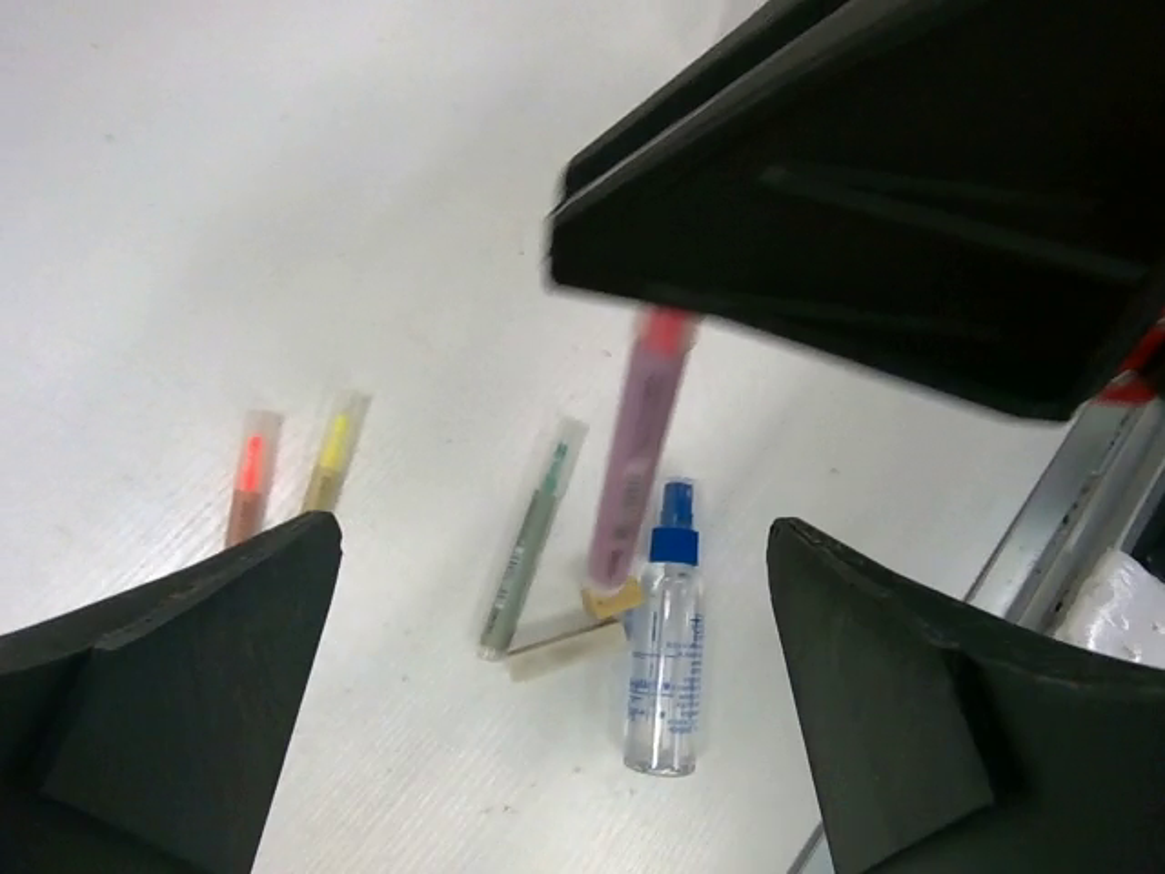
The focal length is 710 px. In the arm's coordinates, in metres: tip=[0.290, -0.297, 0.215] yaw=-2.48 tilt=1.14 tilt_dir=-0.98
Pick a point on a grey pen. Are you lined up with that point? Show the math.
Grey pen: pixel (519, 572)
Going straight down, the gripper lands at: (506, 585)
Gap right in the image ≈ 0.006 m
Gap up in the image ≈ 0.006 m
Image right, in the arm's axes = (cos(yaw), sin(yaw)) = (cos(-2.48), sin(-2.48)) = (-0.789, -0.614)
Image up, in the arm's axes = (-sin(yaw), cos(yaw)) = (0.614, -0.789)
Move = gap right × image right + gap up × image up = 0.006 × (-0.789, -0.614) + 0.006 × (0.614, -0.789) = (-0.001, -0.008) m
Goal = tip + move = (0.290, -0.297) + (-0.001, -0.008) = (0.289, -0.305) m
Distance to move = √((-0.001)² + (-0.008)²) = 0.008 m
Lined up (within 0.02 m)? 0.008 < 0.02, so yes
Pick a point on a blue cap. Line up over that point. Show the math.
Blue cap: pixel (674, 538)
Going straight down, the gripper lands at: (506, 585)
Gap right in the image ≈ 0.074 m
Gap up in the image ≈ 0.021 m
Image right, in the arm's axes = (cos(yaw), sin(yaw)) = (cos(-2.48), sin(-2.48)) = (-0.789, -0.614)
Image up, in the arm's axes = (-sin(yaw), cos(yaw)) = (0.614, -0.789)
Move = gap right × image right + gap up × image up = 0.074 × (-0.789, -0.614) + 0.021 × (0.614, -0.789) = (-0.045, -0.062) m
Goal = tip + move = (0.290, -0.297) + (-0.045, -0.062) = (0.245, -0.359) m
Distance to move = √((-0.045)² + (-0.062)²) = 0.077 m
Lined up before moving (within 0.02 m)? 0.077 ≥ 0.02, so no
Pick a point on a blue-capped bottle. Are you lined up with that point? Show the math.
Blue-capped bottle: pixel (668, 619)
Going straight down, the gripper lands at: (506, 585)
Gap right in the image ≈ 0.071 m
Gap up in the image ≈ -0.016 m
Image right, in the arm's axes = (cos(yaw), sin(yaw)) = (cos(-2.48), sin(-2.48)) = (-0.789, -0.614)
Image up, in the arm's axes = (-sin(yaw), cos(yaw)) = (0.614, -0.789)
Move = gap right × image right + gap up × image up = 0.071 × (-0.789, -0.614) + (-0.016) × (0.614, -0.789) = (-0.066, -0.031) m
Goal = tip + move = (0.290, -0.297) + (-0.066, -0.031) = (0.224, -0.328) m
Distance to move = √((-0.066)² + (-0.031)²) = 0.073 m
Lined up (within 0.02 m)? 0.073 ≥ 0.02, so no
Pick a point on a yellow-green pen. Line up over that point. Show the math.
Yellow-green pen: pixel (346, 419)
Going straight down, the gripper lands at: (506, 585)
Gap right in the image ≈ -0.077 m
Gap up in the image ≈ 0.077 m
Image right, in the arm's axes = (cos(yaw), sin(yaw)) = (cos(-2.48), sin(-2.48)) = (-0.789, -0.614)
Image up, in the arm's axes = (-sin(yaw), cos(yaw)) = (0.614, -0.789)
Move = gap right × image right + gap up × image up = -0.077 × (-0.789, -0.614) + 0.077 × (0.614, -0.789) = (0.108, -0.013) m
Goal = tip + move = (0.290, -0.297) + (0.108, -0.013) = (0.398, -0.310) m
Distance to move = √(0.108² + (-0.013)²) = 0.109 m
Lined up before moving (within 0.02 m)? 0.109 ≥ 0.02, so no
